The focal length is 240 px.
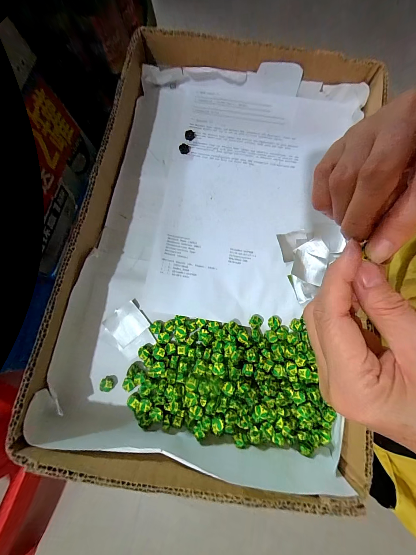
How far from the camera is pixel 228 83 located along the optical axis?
12.01 inches

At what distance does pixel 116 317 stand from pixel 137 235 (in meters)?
0.095

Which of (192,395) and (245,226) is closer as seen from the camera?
(192,395)

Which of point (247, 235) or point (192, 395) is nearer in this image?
point (192, 395)

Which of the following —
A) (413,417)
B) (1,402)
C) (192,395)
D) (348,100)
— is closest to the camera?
(413,417)

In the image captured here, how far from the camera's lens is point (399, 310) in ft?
0.417

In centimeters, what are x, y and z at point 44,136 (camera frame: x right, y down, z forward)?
(-25.5, -22.0, 37.2)

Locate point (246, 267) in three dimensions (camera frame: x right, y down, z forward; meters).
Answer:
(0.043, -0.012, 0.276)

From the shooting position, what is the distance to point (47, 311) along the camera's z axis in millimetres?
207

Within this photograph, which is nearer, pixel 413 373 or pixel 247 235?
pixel 413 373

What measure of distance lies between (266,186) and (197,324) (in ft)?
0.590

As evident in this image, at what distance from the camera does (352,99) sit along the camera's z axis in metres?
0.297

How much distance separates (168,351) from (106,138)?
224mm

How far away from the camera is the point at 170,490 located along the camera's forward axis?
185 mm

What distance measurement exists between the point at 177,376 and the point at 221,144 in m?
0.272

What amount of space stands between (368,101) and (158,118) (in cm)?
25.6

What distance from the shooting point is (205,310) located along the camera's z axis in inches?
10.14

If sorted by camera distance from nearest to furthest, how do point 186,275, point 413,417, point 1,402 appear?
point 413,417 → point 186,275 → point 1,402

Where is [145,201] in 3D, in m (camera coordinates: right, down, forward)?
(-0.075, -0.091, 0.288)

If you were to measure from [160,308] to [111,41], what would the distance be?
1.719 ft

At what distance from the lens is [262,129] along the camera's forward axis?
305 millimetres

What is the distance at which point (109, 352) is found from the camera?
0.253 meters

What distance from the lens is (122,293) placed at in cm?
26.1
